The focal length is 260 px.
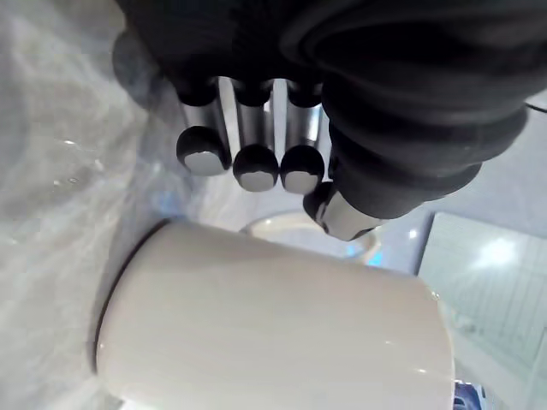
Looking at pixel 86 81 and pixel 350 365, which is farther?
pixel 350 365

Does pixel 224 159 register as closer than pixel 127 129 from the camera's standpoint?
No

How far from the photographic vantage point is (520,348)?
1.311ft

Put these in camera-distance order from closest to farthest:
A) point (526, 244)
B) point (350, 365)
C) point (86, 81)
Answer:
1. point (86, 81)
2. point (350, 365)
3. point (526, 244)

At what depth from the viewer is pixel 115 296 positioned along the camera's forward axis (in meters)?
0.101

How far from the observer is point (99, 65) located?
0.065 metres

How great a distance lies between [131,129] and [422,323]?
0.405ft

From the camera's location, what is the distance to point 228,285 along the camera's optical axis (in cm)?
10.1

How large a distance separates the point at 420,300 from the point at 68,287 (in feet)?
0.414

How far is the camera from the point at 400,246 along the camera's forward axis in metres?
0.409

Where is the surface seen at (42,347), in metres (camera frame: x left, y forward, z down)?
(0.069, 0.075, 0.042)

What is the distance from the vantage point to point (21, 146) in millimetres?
54

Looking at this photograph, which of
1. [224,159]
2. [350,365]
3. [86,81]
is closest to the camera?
[86,81]

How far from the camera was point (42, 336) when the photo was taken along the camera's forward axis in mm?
74

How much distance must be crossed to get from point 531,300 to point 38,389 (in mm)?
591

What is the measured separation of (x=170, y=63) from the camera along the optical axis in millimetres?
78

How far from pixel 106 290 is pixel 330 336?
0.284ft

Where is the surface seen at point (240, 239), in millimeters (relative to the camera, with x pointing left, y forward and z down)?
(16, 122, 16)

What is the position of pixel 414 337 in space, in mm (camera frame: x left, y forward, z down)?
(-52, 92, 49)

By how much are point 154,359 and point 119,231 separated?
49 millimetres

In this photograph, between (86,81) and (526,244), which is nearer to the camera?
(86,81)

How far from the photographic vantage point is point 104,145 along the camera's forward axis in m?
0.075
